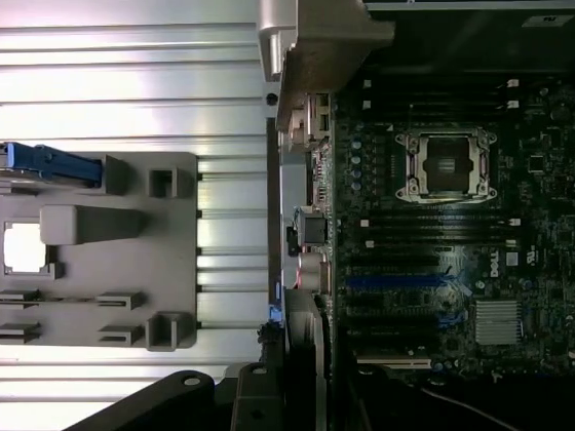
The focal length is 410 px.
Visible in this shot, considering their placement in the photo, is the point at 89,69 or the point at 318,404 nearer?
the point at 318,404

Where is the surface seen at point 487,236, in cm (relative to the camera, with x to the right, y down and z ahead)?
(20.1, 2.1, 40.6)

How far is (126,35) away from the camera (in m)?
0.430

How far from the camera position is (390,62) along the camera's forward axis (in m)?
0.382

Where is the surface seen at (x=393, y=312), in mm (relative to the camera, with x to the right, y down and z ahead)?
(108, 99, 408)

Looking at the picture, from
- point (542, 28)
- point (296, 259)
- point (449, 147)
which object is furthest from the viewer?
point (449, 147)

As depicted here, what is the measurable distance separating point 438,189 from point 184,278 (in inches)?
10.89

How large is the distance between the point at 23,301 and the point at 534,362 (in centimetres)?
52.1

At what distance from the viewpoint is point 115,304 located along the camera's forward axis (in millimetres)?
399

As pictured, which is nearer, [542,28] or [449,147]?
[542,28]

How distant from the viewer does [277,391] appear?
0.311ft

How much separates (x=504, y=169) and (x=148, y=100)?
375 mm

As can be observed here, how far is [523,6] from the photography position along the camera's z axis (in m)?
0.263

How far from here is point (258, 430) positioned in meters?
0.078

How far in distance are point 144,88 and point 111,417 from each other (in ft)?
1.330

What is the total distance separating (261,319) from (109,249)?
0.177 metres

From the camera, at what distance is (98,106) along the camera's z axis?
43.0cm

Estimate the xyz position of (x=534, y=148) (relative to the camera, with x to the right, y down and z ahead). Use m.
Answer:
(0.249, -0.068, 0.408)

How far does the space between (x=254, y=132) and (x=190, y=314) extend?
7.98 inches

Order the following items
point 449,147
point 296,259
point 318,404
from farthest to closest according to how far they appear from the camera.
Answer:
point 449,147, point 296,259, point 318,404

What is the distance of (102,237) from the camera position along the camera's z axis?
33.1 centimetres

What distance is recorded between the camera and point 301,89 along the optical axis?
139 millimetres

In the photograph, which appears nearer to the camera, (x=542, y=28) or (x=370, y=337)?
(x=542, y=28)
